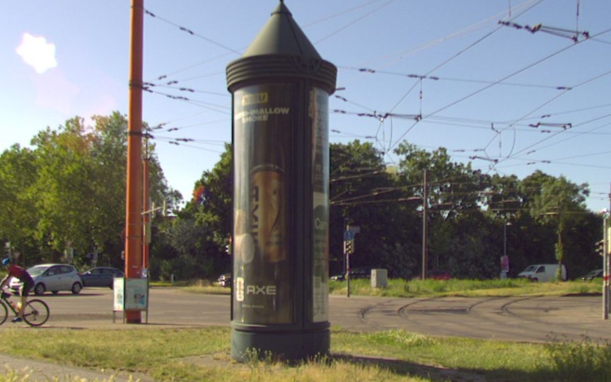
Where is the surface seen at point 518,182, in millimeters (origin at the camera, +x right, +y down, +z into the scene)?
(22556, -756, 75621)

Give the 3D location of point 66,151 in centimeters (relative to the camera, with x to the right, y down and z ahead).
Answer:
(-2559, -406, 7585)

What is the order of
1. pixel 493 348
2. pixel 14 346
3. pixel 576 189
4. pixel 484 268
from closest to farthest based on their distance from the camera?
pixel 14 346, pixel 493 348, pixel 576 189, pixel 484 268

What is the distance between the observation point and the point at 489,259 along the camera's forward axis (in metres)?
76.6

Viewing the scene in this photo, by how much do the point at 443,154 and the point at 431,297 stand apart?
137 feet

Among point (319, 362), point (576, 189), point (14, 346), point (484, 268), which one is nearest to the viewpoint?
point (319, 362)

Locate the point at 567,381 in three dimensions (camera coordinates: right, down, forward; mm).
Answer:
(3244, 2293, 8604)

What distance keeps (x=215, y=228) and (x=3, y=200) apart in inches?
949

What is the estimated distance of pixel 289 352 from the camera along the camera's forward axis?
989 centimetres

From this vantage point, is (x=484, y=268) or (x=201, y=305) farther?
(x=484, y=268)

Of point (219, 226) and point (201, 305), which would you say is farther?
point (219, 226)

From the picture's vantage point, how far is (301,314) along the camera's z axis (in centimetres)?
1003

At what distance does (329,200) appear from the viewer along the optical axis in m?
11.0

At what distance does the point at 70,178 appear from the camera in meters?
70.6

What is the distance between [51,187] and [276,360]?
65.9m

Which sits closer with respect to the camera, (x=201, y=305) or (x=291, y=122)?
(x=291, y=122)

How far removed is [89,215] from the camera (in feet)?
233

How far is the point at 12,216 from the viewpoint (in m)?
70.3

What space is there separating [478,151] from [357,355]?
20241 millimetres

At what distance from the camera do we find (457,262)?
245 feet

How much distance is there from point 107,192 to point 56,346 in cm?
6225

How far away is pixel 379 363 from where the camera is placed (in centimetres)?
943

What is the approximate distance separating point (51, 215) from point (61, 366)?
6561cm
